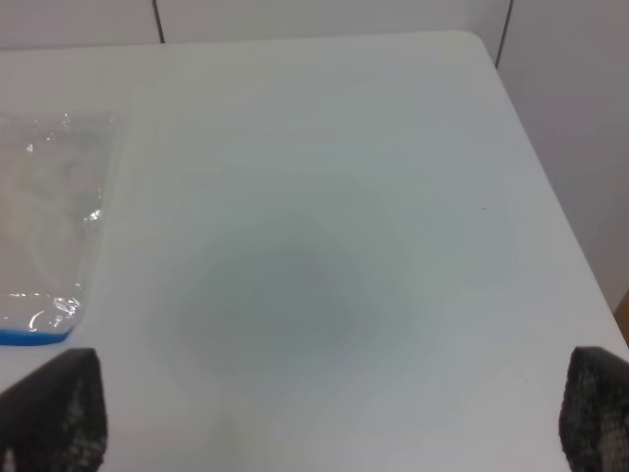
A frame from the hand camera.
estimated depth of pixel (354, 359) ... 16 in
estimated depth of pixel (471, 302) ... 18 in
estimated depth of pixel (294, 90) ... 26 in
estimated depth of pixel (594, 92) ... 34 in
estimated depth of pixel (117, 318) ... 17 in
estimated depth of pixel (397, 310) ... 18 in
